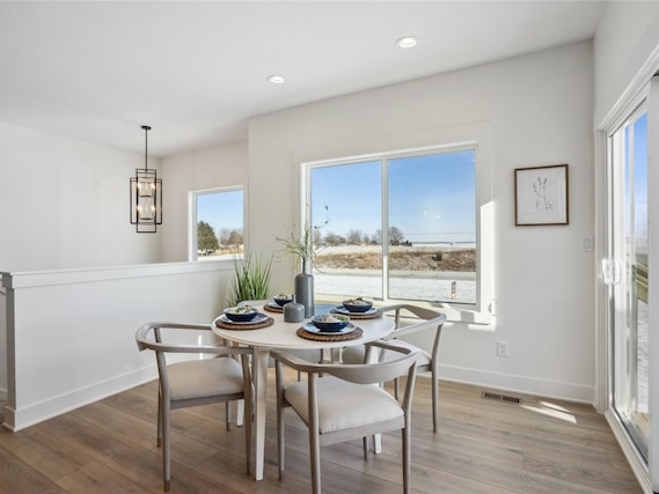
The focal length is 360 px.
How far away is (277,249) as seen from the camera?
12.7 feet

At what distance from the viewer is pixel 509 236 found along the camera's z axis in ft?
9.42

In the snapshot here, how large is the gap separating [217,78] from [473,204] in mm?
2406

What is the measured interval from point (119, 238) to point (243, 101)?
2.97 metres

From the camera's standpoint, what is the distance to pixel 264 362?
1828mm

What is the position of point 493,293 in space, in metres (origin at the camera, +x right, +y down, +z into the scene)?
(1.30, 0.37, 2.92)

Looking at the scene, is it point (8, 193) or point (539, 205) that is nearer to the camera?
point (539, 205)

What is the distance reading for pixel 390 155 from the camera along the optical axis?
3.35m

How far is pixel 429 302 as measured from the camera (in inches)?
127

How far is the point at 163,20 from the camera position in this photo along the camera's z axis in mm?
2202

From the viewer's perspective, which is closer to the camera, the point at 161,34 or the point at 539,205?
the point at 161,34

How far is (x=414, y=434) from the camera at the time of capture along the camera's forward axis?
88.9 inches

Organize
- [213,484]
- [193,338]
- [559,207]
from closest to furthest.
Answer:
[213,484], [559,207], [193,338]

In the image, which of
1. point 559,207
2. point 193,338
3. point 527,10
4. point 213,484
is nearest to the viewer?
point 213,484

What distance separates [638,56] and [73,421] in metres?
3.85

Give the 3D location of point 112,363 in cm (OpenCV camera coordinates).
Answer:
(-179, 97, 289)

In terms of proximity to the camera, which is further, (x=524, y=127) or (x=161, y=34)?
(x=524, y=127)

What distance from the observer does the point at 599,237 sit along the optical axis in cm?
252

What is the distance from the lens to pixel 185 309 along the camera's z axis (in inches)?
141

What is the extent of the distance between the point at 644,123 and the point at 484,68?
1345 millimetres

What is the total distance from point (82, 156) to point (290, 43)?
363cm

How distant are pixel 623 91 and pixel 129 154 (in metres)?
5.58

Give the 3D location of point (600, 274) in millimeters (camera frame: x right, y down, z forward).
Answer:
(1827, 188, 2516)
